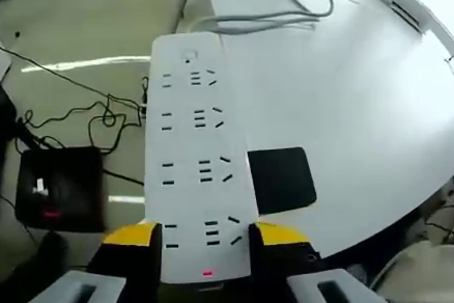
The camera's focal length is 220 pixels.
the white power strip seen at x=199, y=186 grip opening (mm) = 71
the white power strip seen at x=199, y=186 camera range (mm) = 137
